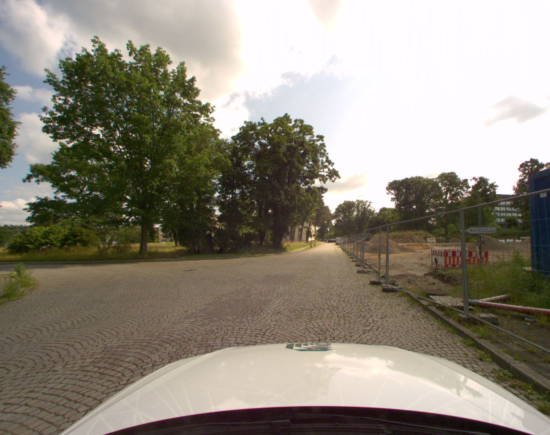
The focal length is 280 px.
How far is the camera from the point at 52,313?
22.9 ft

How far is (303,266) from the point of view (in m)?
15.4

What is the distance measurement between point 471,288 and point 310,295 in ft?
12.8

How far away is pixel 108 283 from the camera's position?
39.4 feet

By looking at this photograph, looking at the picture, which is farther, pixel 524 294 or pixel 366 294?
pixel 366 294

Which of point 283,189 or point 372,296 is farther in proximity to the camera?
point 283,189

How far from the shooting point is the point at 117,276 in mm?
14239

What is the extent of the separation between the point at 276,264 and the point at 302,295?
10.4 meters

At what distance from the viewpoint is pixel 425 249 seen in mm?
40490

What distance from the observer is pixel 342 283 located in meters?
9.16

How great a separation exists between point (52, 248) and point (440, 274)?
40.1m

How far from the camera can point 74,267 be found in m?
20.5

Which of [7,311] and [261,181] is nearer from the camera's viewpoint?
[7,311]

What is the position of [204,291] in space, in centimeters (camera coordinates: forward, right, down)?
(849, -208, 221)

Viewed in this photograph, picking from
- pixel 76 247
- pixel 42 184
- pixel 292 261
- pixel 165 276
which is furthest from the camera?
pixel 42 184

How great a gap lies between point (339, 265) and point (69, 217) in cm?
3793

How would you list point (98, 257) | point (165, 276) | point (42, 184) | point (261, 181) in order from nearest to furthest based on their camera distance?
point (165, 276) < point (98, 257) < point (261, 181) < point (42, 184)

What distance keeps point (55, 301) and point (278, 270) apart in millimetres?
8006

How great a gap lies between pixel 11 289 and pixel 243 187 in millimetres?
25783

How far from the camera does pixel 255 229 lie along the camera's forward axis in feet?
116

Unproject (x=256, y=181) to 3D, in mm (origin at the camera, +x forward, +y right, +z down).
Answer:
(31773, -1887, -3881)

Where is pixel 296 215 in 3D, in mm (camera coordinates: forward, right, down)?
(35134, 2890, -201)

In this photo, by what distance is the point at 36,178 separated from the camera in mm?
42471
